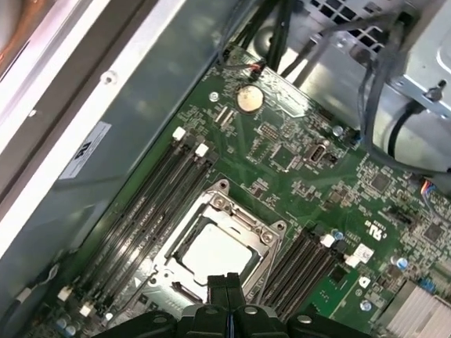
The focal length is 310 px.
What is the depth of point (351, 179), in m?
0.244
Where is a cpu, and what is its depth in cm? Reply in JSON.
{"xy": [216, 250], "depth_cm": 23.7}
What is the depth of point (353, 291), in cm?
24.5
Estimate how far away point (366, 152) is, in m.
0.244
